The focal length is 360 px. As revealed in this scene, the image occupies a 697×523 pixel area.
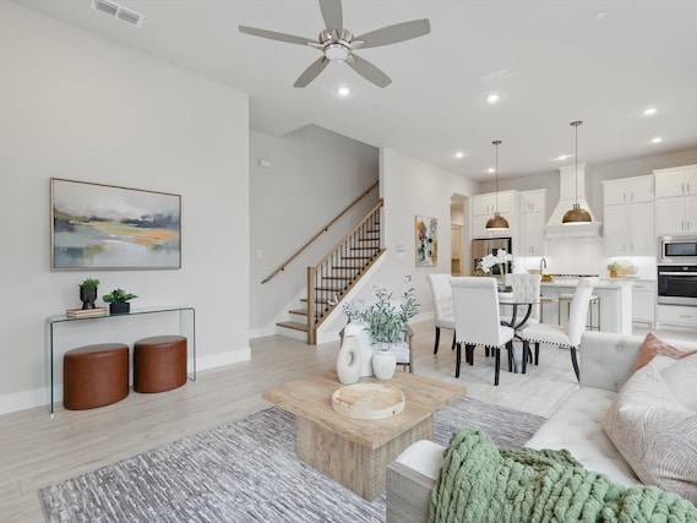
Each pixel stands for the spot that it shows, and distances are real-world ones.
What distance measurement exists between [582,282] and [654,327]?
4293mm

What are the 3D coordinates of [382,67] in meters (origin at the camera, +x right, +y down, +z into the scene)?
(0.37, -2.06, 3.85)

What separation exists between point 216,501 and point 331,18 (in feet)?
9.57

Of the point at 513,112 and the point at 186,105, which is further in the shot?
the point at 513,112

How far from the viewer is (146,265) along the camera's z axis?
3697 millimetres

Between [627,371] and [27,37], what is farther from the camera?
[27,37]

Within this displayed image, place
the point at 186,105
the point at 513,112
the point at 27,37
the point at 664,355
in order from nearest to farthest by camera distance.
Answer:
the point at 664,355, the point at 27,37, the point at 186,105, the point at 513,112

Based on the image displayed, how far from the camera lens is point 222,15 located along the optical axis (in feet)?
10.1

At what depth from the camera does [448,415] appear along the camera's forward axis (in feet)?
9.20

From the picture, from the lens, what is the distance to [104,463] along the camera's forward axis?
225cm

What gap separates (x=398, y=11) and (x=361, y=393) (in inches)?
117

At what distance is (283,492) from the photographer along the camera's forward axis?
6.34ft

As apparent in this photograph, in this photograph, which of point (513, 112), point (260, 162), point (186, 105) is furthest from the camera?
point (260, 162)

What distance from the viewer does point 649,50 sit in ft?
11.2

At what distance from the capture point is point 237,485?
201cm

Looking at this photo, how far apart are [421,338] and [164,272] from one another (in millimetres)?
3671

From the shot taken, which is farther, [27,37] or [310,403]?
[27,37]

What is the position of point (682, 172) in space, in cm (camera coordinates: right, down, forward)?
(573, -153, 598)

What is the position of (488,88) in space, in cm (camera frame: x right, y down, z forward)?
(167, -206, 425)

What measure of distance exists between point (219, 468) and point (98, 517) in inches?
22.9

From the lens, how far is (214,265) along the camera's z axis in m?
4.24

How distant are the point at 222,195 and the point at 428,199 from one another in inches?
180

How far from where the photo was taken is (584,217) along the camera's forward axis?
5.17 meters
